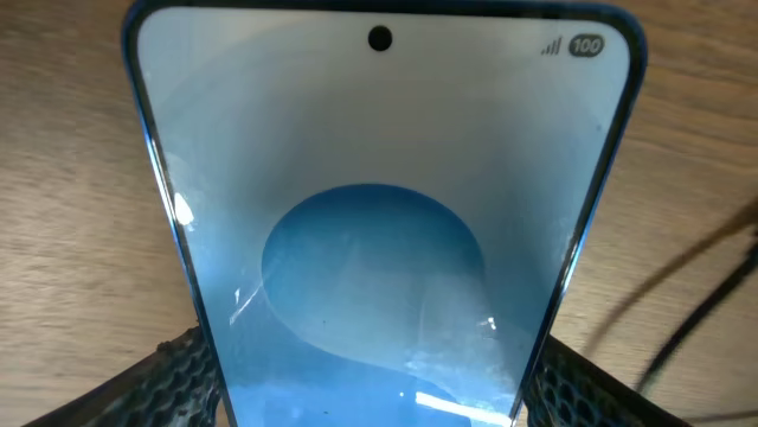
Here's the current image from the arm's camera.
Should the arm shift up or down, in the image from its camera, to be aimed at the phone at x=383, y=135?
up

